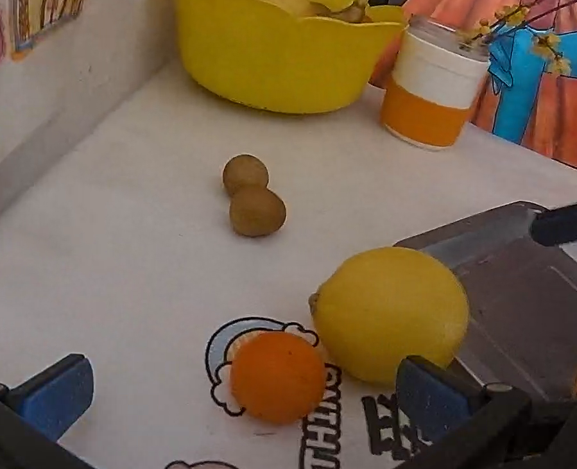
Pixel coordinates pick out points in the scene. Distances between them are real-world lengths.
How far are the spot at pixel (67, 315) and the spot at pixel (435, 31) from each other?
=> 35.1cm or so.
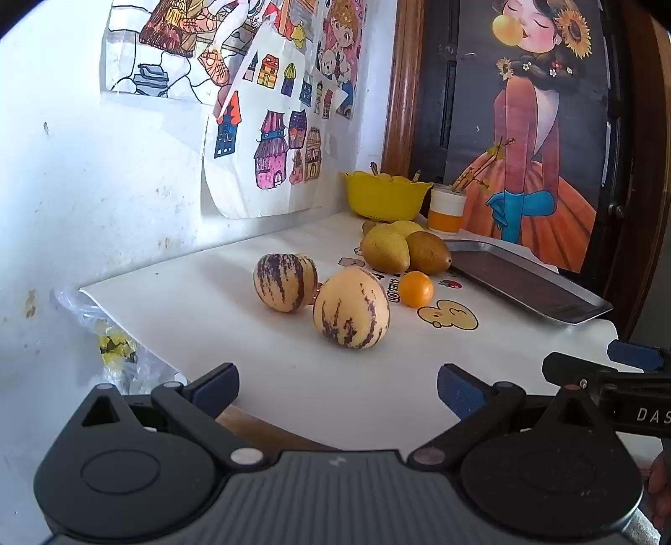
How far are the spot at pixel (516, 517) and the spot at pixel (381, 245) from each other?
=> 32.5cm or so.
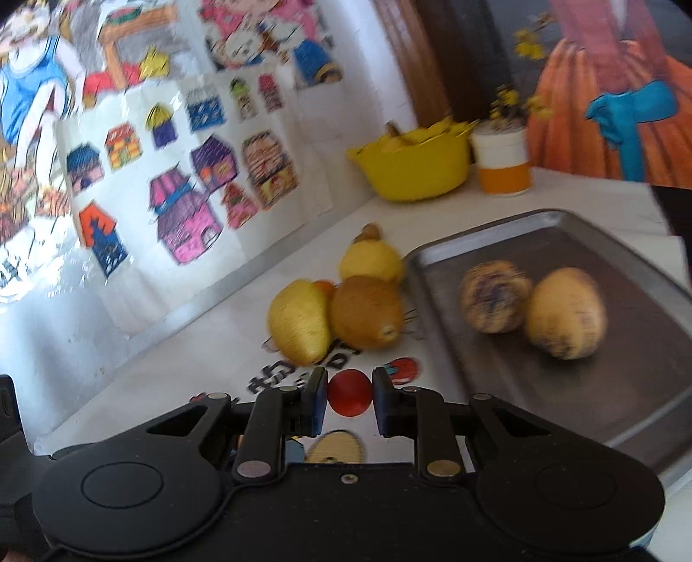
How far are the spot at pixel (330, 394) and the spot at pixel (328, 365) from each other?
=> 12.8cm or so.
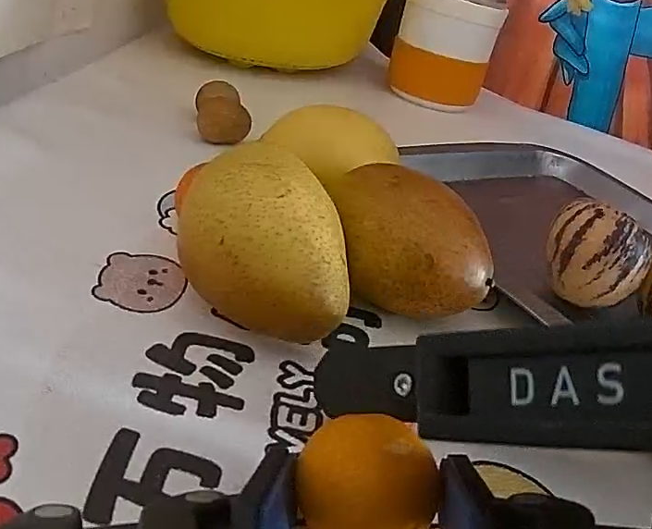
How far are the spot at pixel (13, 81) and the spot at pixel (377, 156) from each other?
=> 21.9cm or so.
